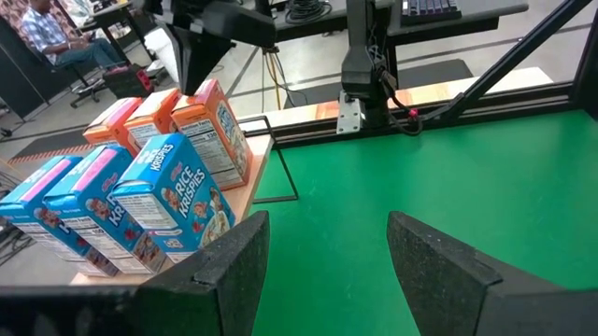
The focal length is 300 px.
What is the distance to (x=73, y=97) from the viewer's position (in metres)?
4.51

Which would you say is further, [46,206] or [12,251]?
[12,251]

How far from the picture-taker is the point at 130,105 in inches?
15.17

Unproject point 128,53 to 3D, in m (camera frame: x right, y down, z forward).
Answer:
(-2.403, -1.626, 4.159)

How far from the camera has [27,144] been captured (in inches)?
140.63

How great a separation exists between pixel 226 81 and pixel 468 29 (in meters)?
2.94

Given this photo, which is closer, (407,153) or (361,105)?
(407,153)

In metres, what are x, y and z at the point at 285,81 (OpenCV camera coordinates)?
(-0.159, -0.874, 2.965)

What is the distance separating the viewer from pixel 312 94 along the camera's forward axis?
2661 millimetres

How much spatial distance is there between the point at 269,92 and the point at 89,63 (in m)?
3.21

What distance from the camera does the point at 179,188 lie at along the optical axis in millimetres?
261

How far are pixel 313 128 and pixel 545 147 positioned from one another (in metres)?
0.43

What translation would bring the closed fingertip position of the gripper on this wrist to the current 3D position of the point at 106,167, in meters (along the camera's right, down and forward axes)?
(-0.192, -0.022, 0.172)

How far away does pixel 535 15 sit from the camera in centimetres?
273.0

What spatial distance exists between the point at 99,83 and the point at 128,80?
0.95m

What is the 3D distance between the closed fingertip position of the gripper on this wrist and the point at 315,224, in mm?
404

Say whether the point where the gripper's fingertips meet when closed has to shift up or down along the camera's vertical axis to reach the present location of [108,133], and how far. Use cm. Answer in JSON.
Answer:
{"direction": "up", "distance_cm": 6.2}

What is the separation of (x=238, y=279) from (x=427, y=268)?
0.05 meters

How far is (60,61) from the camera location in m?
3.72

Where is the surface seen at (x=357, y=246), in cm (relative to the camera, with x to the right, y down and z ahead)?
(8.3, 11.4, 45.2)

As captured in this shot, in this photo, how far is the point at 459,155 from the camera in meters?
0.53

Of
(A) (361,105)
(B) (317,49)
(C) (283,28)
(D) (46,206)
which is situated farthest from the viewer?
(B) (317,49)

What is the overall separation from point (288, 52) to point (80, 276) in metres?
3.56

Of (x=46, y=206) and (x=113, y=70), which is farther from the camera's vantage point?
(x=113, y=70)

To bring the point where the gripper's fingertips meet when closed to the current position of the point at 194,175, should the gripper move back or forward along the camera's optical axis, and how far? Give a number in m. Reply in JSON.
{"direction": "forward", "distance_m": 0.176}

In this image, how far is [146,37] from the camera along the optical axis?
3.55 meters

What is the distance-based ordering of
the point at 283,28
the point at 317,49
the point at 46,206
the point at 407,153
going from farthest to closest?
the point at 317,49
the point at 283,28
the point at 407,153
the point at 46,206
